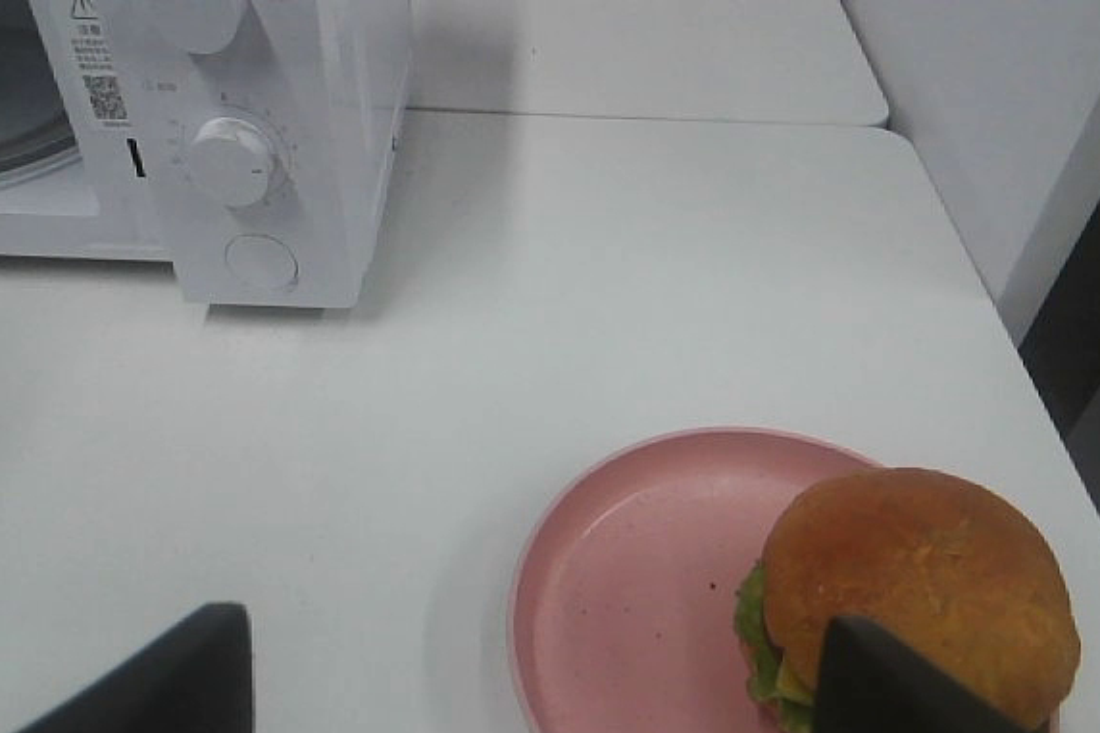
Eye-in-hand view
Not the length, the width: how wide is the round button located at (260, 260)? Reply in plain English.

The span of the round button located at (260, 260) from edge to edge is 3.5 centimetres.

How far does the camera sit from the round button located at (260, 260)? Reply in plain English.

Along the camera's viewing axis, the round button located at (260, 260) is 47.5 centimetres out.

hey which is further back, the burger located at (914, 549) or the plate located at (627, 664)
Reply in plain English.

For the burger located at (914, 549) versus the plate located at (627, 664), the deeper object is the plate.

